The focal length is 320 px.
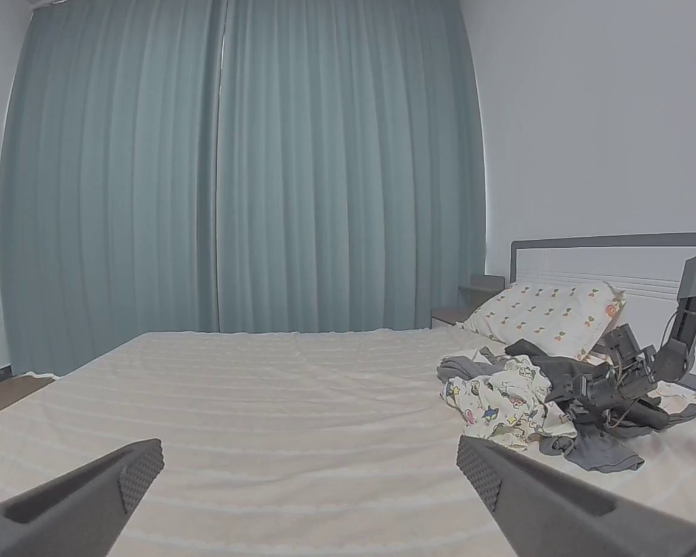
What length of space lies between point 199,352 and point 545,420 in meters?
1.146

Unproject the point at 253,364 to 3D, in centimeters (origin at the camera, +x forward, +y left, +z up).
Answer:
(102.1, 32.1, -29.6)

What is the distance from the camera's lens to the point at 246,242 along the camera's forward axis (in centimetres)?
170.7

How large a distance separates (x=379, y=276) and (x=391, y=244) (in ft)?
0.672

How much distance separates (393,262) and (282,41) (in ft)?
5.083

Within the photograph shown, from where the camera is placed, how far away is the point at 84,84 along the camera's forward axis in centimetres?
143.7

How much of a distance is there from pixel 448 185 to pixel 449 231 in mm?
288

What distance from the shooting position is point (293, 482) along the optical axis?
0.449m

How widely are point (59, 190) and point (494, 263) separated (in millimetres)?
2797

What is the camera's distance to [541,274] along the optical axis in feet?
4.783

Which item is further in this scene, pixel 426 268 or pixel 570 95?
pixel 426 268

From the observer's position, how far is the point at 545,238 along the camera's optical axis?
146.2cm

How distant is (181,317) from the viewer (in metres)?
1.646

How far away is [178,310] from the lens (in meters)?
1.640

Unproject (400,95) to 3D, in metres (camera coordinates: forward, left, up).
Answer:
(1.834, -0.354, 1.145)

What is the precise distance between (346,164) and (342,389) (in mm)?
1356

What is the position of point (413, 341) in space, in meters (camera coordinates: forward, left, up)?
(1.378, -0.290, -0.275)

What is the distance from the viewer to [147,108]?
5.048 ft

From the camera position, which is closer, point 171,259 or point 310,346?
point 310,346

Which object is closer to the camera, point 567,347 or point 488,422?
point 488,422

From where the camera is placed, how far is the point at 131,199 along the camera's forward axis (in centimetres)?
156.1

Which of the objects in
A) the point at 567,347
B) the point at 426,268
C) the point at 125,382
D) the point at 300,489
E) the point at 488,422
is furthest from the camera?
the point at 426,268

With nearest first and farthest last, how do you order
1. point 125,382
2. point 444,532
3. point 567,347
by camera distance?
1. point 444,532
2. point 125,382
3. point 567,347
